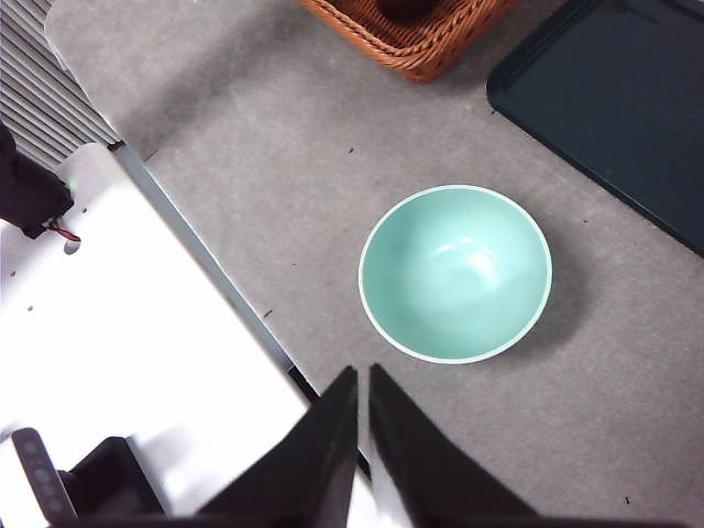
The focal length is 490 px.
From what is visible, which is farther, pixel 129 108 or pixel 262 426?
pixel 129 108

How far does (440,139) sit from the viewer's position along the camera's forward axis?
0.41 m

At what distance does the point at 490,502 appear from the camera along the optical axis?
2.68 inches

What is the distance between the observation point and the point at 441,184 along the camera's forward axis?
0.40 meters

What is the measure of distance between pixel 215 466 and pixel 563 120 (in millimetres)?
371

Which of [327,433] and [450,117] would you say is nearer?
[327,433]

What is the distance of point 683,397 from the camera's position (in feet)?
0.99

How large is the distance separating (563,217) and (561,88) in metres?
0.11

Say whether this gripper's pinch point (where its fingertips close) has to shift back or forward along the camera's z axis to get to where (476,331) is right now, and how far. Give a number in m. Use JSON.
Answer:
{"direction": "forward", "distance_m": 0.213}

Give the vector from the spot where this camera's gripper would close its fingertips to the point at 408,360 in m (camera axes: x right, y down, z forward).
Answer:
(0.034, 0.041, 0.235)

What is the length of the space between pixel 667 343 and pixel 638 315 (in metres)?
0.02

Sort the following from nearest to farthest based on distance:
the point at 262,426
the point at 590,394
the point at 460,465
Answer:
1. the point at 460,465
2. the point at 590,394
3. the point at 262,426

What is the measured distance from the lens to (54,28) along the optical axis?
628 mm

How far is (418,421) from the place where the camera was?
0.09 m

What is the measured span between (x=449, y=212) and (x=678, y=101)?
7.40 inches

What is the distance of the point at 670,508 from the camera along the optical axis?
283 mm

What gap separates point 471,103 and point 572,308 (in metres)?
0.19

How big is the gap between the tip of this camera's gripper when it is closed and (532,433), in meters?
0.24

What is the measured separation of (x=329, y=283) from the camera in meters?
0.40

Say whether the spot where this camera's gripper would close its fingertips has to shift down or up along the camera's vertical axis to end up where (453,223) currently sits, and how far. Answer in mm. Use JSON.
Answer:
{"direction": "up", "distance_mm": 58}

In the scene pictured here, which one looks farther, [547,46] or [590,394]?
[547,46]

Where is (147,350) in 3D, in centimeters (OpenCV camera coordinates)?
(-17.9, 7.4, 41.9)

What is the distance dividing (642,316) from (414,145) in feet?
0.70

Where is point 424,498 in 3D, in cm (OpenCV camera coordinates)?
(0.9, 3.3, 6.9)

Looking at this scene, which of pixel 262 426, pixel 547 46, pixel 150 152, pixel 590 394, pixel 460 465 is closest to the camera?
pixel 460 465

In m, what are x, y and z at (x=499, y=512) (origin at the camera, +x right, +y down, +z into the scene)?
(0.018, 0.033, 0.066)

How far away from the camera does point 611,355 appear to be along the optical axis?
32.1 cm
